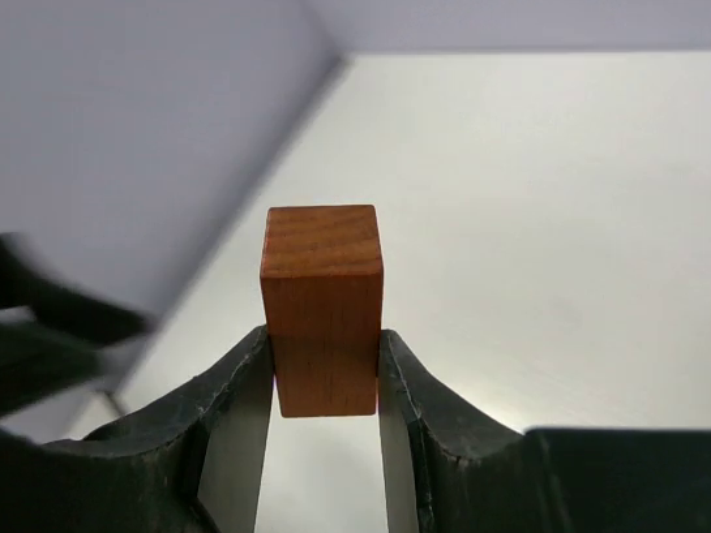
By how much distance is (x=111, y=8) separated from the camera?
2.264ft

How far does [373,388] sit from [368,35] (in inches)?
30.46

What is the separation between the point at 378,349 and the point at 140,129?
73.9 centimetres

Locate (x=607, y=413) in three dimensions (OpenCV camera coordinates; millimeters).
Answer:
(194, 114, 394)

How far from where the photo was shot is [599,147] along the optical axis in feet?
1.64

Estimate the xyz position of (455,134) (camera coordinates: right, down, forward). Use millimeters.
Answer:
(117, -154, 605)

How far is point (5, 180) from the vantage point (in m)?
0.66

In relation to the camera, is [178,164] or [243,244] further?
[178,164]

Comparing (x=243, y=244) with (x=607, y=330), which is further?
(x=243, y=244)

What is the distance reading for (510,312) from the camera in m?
0.47

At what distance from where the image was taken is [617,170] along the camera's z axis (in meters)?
0.48

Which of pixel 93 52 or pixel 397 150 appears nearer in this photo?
pixel 397 150

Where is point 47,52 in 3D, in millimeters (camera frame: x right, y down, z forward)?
(-398, -276, 651)

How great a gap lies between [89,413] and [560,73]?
2.519 ft

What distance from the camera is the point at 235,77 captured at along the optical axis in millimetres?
847

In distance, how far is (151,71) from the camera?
0.75 m

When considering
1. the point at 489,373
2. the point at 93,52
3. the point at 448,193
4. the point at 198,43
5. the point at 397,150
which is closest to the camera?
the point at 489,373

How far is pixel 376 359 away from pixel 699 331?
1.163 ft

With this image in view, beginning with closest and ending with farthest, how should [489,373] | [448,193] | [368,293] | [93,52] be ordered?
[368,293] < [489,373] < [448,193] < [93,52]

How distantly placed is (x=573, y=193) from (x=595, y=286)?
0.10 m

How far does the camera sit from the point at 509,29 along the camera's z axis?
2.094 ft

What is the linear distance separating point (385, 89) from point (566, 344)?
0.44 meters

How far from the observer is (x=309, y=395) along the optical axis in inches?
5.85
